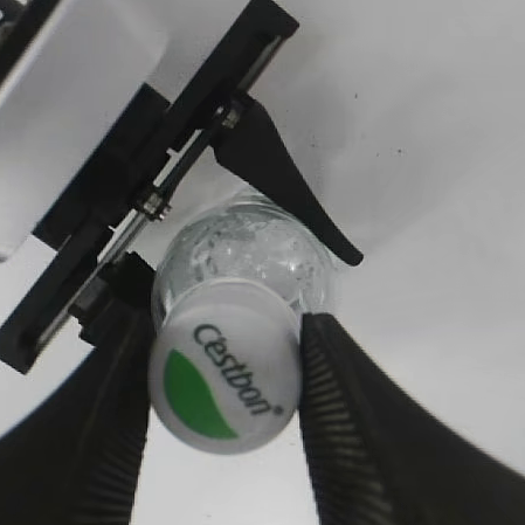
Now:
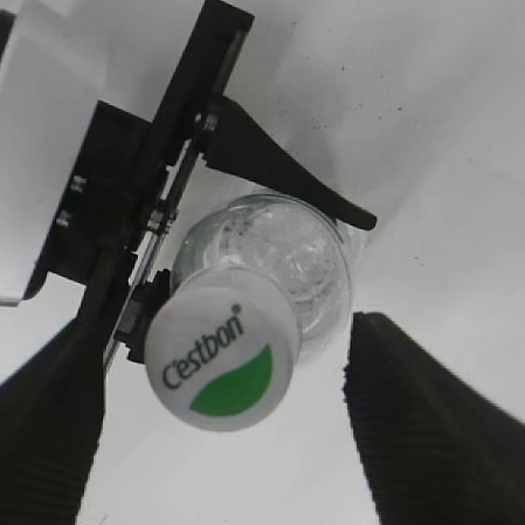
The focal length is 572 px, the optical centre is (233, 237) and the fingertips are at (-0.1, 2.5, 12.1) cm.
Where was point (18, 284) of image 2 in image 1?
[8, 241]
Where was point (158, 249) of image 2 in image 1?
[139, 232]
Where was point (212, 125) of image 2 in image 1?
[231, 123]
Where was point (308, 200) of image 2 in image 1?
[304, 222]
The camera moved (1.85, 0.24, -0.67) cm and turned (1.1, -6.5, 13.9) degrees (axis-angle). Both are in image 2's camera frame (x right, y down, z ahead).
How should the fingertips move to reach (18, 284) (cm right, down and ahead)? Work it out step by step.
In image 1: (8, 241)
Lens distortion: small
Corrected for the turn = (8, 241) rotated by (-1.1, 6.5, -13.9) degrees = (88, 296)
Shift in x = 88 − 18 = 70 px
Pixels from centre = 88 − 233 = -145 px
Depth = (focal length × move right − pixels from centre × move ahead) / shift = (572 × 1.85 − (-145) × (-0.67)) / 70 = (1058.2 − 97.15) / 70 = 961.05 / 70 = 13.7 cm
Right of the camera = (x − centre x) × depth / focal length = (18 − 233) × 13.7 / 572 = -5.1 cm
Down from the camera = (y − centre y) × depth / focal length = (284 − 237) × 13.7 / 572 = 1.1 cm
Offset = (right, down, depth) − fingertips = (-5.1, 1.1, 13.7) − (-0.1, 2.5, 12.1) = (-5.0, -1.4, 1.6) cm
Between the fingers? no
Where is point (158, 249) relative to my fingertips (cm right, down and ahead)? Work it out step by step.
In image 1: (139, 232)
Lens distortion: small
Corrected for the turn = (139, 232) rotated by (-1.1, 6.5, -13.9) degrees = (207, 258)
Shift in x = 207 − 158 = 49 px
Pixels from centre = 207 − 233 = -26 px
Depth = (focal length × move right − pixels from centre × move ahead) / shift = (572 × 1.85 − (-26) × (-0.67)) / 49 = (1058.2 − 17.42) / 49 = 1040.78 / 49 = 21.2 cm
Right of the camera = (x − centre x) × depth / focal length = (158 − 233) × 21.2 / 572 = -2.8 cm
Down from the camera = (y − centre y) × depth / focal length = (249 − 237) × 21.2 / 572 = 0.4 cm
Offset = (right, down, depth) − fingertips = (-2.8, 0.4, 21.2) − (-0.1, 2.5, 12.1) = (-2.7, -2.1, 9.1) cm
Between the fingers? no
